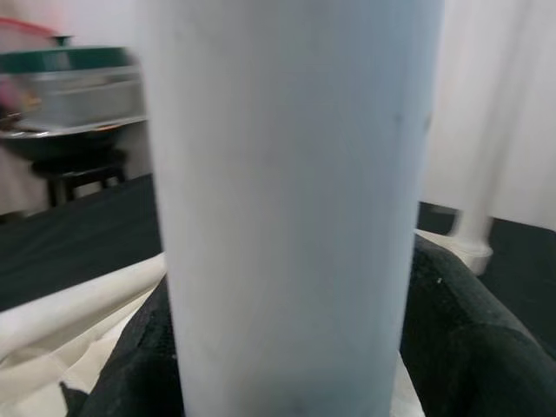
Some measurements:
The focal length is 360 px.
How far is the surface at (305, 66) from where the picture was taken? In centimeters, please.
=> 5.5 cm.
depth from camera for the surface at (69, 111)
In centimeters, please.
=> 83.4 cm.
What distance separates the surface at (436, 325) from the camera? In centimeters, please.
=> 6.4 cm.
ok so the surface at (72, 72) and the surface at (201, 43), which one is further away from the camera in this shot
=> The surface at (72, 72).
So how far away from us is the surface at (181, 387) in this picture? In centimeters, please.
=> 6.3 cm.
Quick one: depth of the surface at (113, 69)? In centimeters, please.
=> 85.9 cm.
